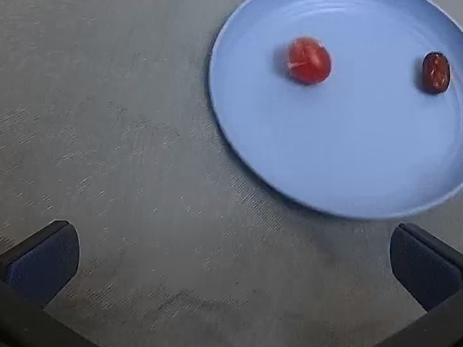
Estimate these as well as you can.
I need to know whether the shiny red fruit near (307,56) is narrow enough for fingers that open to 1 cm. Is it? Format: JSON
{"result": false}
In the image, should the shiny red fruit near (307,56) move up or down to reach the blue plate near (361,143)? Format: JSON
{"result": "down"}
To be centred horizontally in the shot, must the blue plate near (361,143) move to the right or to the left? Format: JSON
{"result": "left"}
